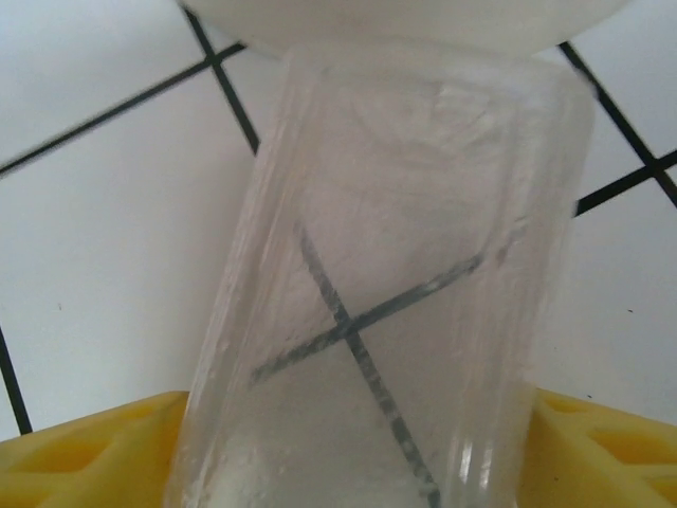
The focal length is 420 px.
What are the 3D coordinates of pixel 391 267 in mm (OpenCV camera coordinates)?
(16, 3, 121)

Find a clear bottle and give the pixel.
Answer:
[381, 318]

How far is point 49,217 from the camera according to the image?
0.446ft

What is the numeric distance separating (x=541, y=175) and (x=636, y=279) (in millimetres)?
39

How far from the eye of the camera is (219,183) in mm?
132

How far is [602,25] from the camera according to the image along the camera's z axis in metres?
0.129

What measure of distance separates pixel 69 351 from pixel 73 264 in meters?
0.027

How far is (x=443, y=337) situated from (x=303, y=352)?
0.040 metres

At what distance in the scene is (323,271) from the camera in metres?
0.123

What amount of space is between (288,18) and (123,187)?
0.076 metres

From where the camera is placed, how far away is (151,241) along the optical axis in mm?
131

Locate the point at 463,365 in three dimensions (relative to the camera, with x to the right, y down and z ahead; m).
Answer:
(0.035, 0.029, 0.115)

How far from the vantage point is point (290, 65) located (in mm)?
137

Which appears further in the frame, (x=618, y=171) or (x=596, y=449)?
(x=618, y=171)

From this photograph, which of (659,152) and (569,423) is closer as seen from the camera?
(569,423)

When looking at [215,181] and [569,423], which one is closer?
[569,423]

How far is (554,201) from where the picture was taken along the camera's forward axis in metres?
0.121

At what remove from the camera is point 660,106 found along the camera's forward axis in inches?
4.83
